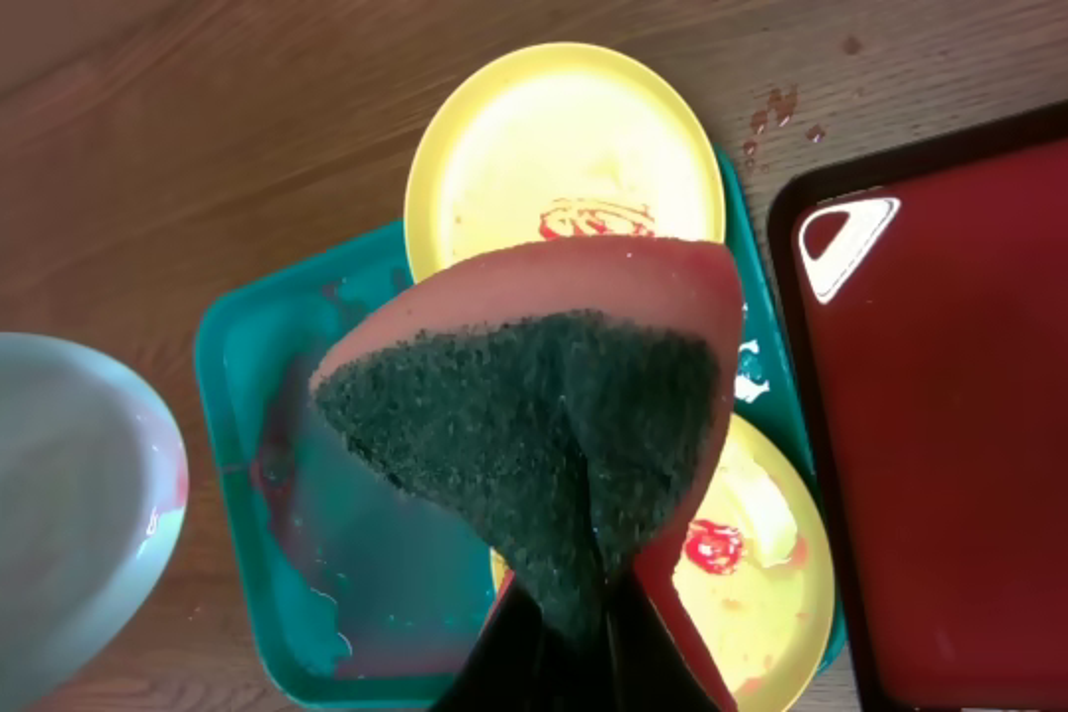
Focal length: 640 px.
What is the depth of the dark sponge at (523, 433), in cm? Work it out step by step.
Physical span ≈ 3.1 cm
Edges: (456, 511), (622, 322)
Span in pixels = √((622 − 456)² + (511 − 322)²) = 252 px
Depth = focal length × physical span / span in pixels = 640 × 3.1 / 252 = 7.9 cm
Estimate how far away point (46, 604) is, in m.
0.312
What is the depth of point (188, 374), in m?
0.509
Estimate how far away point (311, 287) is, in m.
0.449
